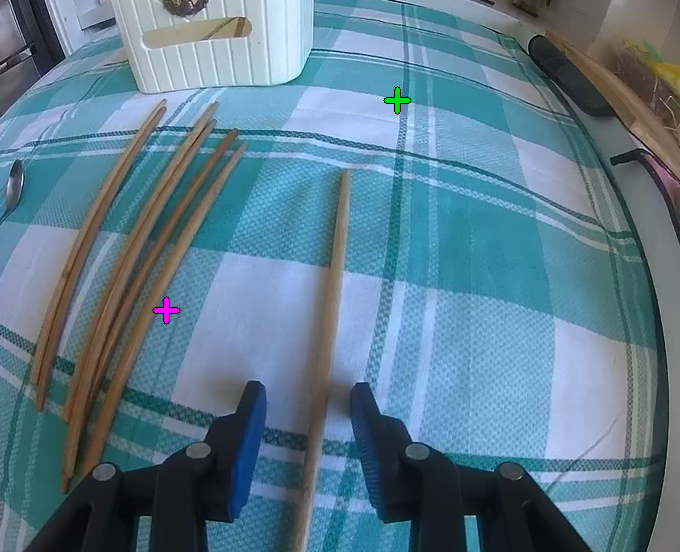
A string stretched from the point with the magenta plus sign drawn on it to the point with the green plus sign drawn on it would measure 227 millimetres.
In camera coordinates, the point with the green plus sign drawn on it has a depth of 230 millimetres.
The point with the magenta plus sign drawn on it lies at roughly 130 millimetres from the camera.
